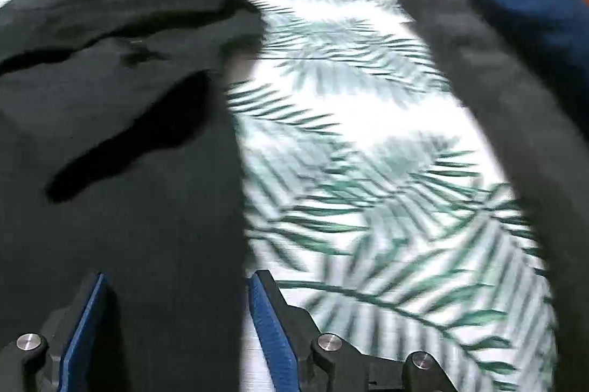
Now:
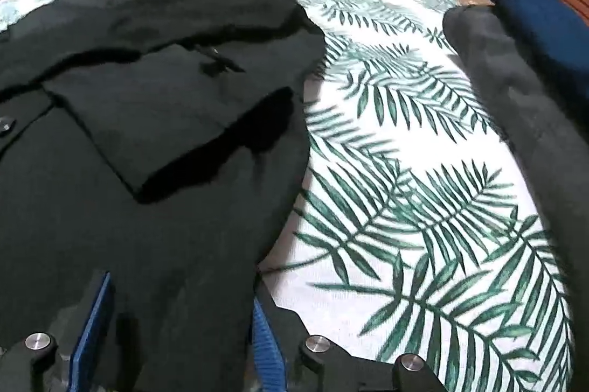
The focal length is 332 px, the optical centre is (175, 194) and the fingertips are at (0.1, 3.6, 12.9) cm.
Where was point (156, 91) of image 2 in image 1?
[77, 87]
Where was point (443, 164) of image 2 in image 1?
[391, 134]
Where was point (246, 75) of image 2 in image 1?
[161, 60]
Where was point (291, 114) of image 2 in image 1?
[210, 96]
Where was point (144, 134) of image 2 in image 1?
[60, 132]
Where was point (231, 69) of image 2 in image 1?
[154, 57]
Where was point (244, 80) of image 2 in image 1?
[159, 66]
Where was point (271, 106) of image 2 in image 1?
[191, 90]
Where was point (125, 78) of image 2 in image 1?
[52, 78]
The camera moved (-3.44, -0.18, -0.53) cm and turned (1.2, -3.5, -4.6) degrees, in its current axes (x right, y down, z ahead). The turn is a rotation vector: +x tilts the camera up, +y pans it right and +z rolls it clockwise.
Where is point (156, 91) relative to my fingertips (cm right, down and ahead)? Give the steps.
In image 1: (77, 87)
Lens distortion: too large to triangulate
Depth ≈ 21.2 cm
Right of the camera ≈ -1.3 cm
Down from the camera ≈ -6.8 cm
Offset = (right, down, depth) − fingertips = (-1.3, -6.8, 21.2) − (0.1, 3.6, 12.9) = (-1.4, -10.4, 8.3) cm
Between the fingers? no
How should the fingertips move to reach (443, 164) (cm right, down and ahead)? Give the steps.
In image 1: (391, 134)
Lens distortion: too large to triangulate
Depth ≈ 16.5 cm
Right of the camera ≈ 17.7 cm
Down from the camera ≈ -2.0 cm
Offset = (right, down, depth) − fingertips = (17.7, -2.0, 16.5) − (0.1, 3.6, 12.9) = (17.6, -5.6, 3.6) cm
Between the fingers? no
